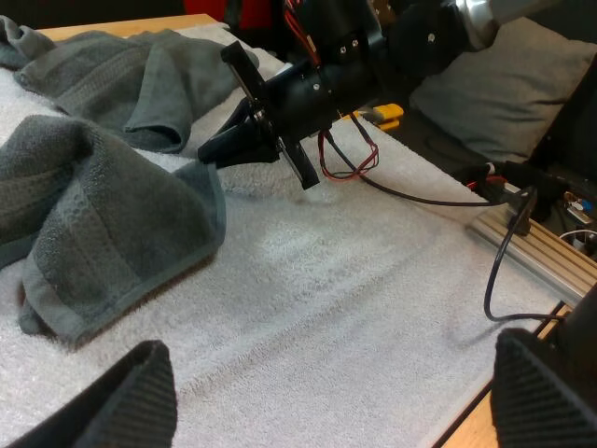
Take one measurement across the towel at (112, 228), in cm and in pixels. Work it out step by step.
Actual size ≈ 14.1 cm
Endpoints: (112, 136), (112, 320)
Apparent size = 320 - 136 = 184 px
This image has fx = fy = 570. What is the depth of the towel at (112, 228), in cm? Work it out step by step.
Distance from the camera = focal length × actual size / apparent size = 570 × 14.1 / 184 = 43.7 cm
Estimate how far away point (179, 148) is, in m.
0.621
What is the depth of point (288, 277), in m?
0.523
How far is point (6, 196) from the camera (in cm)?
42.1
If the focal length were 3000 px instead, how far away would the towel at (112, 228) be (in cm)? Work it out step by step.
Distance from the camera = focal length × actual size / apparent size = 3000 × 14.1 / 184 = 229.9 cm
